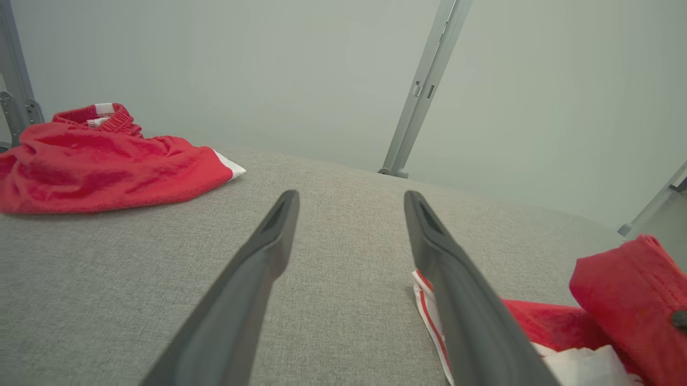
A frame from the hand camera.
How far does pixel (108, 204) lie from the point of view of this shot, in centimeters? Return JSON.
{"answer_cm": 22.3}
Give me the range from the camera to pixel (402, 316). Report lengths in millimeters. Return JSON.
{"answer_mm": 222}
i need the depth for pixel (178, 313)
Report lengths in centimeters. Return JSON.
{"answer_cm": 17.9}
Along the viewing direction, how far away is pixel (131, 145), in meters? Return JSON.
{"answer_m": 0.264}
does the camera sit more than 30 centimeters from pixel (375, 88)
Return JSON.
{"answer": true}
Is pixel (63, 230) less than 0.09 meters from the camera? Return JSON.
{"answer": false}
